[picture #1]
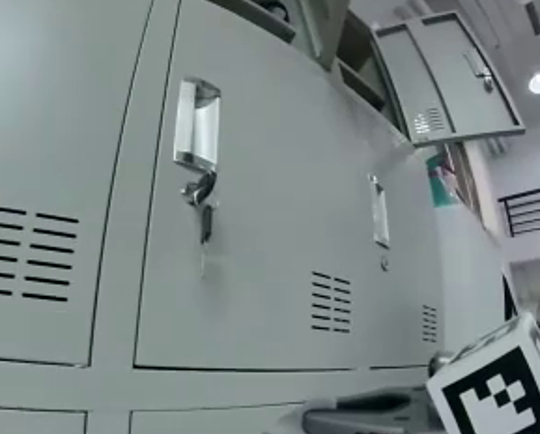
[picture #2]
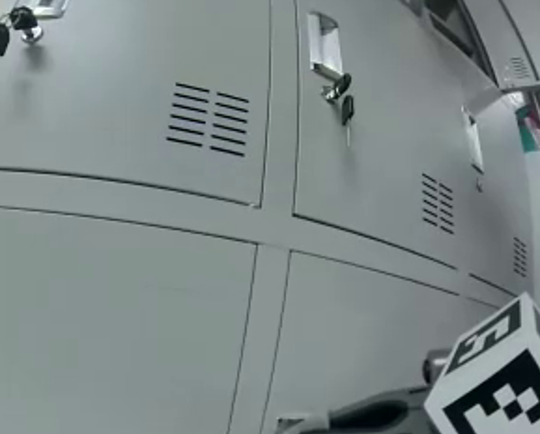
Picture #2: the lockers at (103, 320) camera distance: 16.7cm
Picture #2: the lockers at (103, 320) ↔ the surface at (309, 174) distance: 21.9cm
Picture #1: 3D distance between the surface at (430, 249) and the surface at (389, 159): 18.8cm
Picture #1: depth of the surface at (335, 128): 43.6cm
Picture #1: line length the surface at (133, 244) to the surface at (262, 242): 12.1cm
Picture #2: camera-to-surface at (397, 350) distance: 28.7cm
